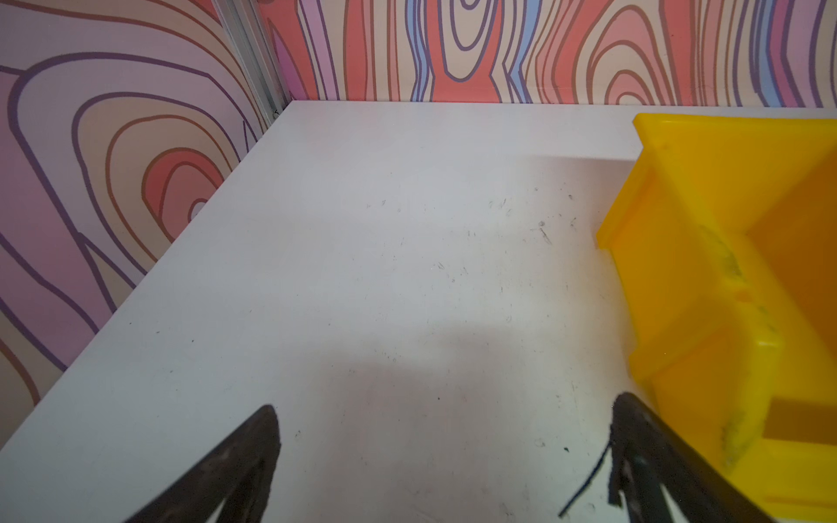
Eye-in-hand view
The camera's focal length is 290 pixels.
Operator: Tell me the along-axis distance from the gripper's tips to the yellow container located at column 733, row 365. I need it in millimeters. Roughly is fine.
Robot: 13 millimetres
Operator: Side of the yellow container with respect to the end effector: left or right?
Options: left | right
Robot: right
